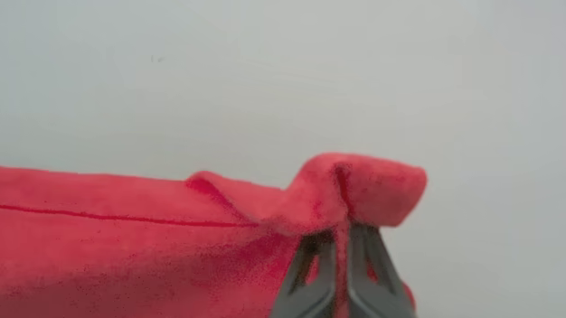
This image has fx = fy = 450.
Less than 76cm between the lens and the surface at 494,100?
yes

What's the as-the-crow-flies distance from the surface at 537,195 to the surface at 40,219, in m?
about 0.567m

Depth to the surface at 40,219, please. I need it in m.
about 0.151m

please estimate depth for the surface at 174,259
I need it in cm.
about 13.9cm

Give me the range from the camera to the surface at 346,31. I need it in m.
about 0.561m

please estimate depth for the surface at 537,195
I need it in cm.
about 54.3cm

